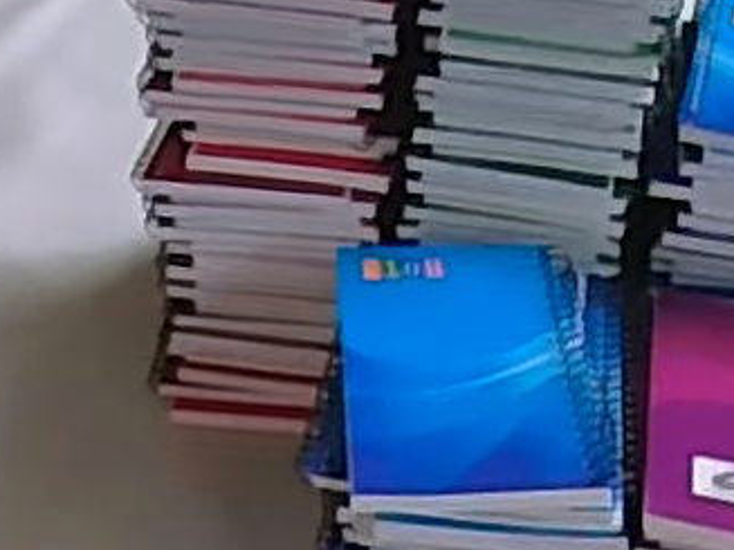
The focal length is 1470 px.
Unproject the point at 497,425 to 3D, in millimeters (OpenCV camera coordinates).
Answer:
(42, 49, 477)

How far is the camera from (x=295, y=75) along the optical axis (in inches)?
22.35

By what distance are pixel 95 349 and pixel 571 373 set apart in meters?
0.268

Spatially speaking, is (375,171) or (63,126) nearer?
(375,171)

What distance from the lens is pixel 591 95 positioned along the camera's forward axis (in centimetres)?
55.2

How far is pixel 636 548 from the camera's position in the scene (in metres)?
0.480

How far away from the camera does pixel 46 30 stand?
38.05 inches

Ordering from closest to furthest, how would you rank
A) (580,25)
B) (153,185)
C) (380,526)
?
(380,526)
(580,25)
(153,185)

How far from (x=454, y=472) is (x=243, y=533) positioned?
0.162m

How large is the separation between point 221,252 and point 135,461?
0.308 feet

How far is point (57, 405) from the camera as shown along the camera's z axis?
2.127 ft

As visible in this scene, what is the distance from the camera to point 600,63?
54.3 cm

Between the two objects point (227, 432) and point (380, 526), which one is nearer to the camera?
point (380, 526)

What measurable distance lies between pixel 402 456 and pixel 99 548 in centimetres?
17.3

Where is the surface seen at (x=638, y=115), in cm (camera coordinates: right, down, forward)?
(10.4, -6.1, 55.6)

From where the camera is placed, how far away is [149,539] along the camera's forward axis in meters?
0.593

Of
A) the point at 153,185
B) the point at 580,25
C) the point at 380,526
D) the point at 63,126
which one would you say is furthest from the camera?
the point at 63,126

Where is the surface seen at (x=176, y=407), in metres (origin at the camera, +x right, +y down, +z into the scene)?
(-0.082, 0.057, 0.652)

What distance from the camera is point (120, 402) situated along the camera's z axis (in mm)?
653

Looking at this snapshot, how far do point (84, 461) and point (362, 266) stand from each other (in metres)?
0.160

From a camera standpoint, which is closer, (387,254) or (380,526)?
(380,526)

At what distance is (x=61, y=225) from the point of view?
2.566 feet

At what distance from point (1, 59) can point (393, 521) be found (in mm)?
556
